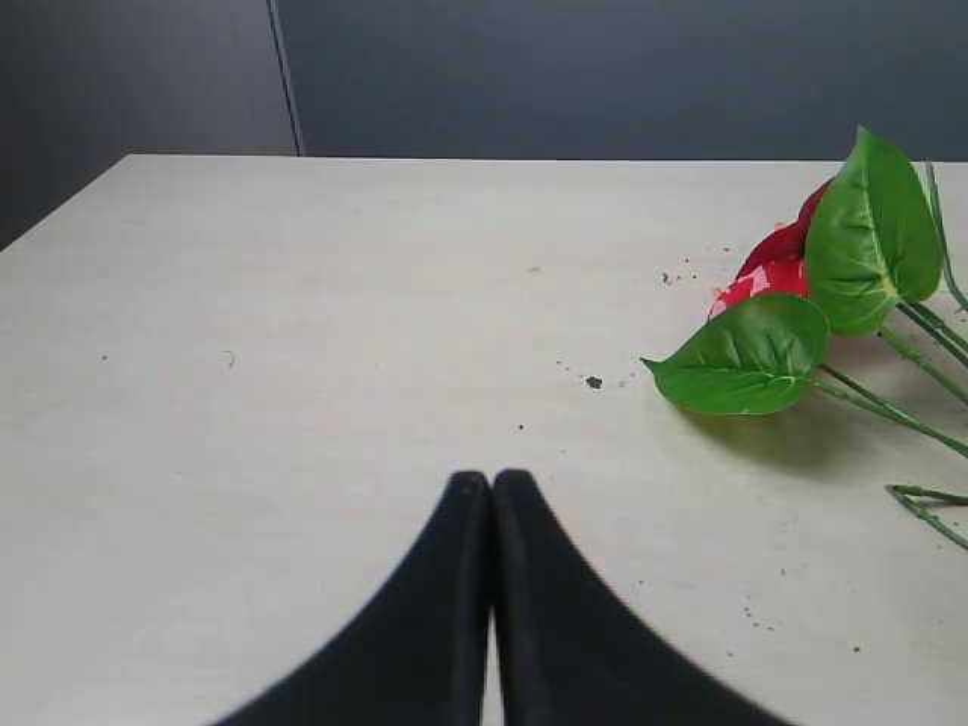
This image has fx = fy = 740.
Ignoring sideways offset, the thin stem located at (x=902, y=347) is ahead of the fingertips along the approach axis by 0.253 m.
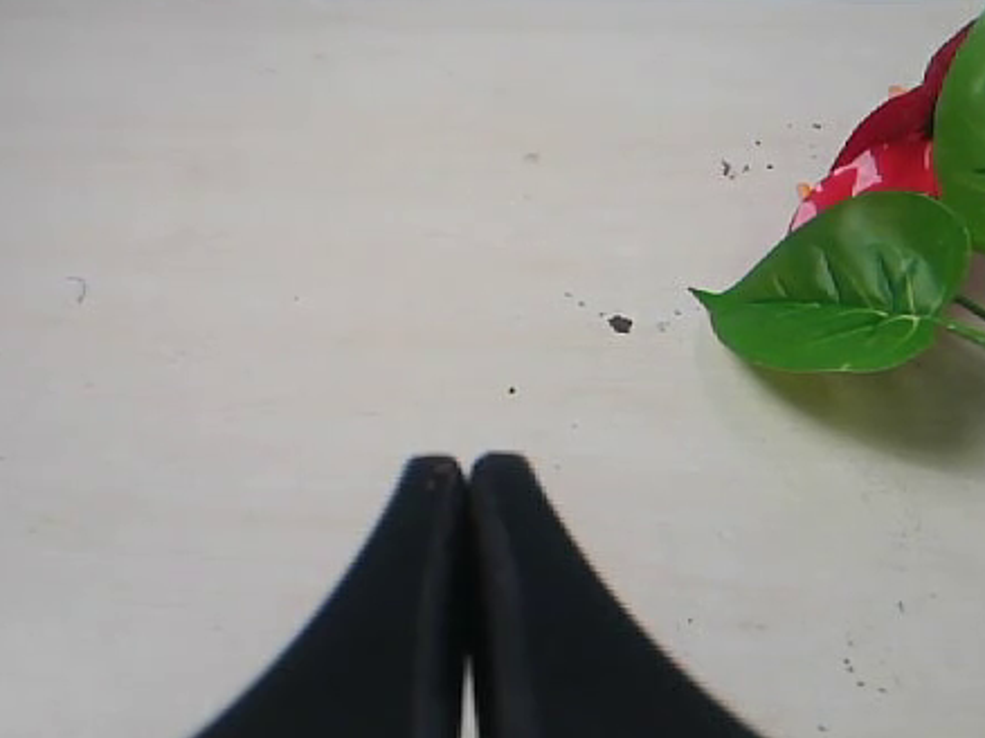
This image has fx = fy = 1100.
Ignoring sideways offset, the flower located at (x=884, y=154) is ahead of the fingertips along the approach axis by 0.271 m.
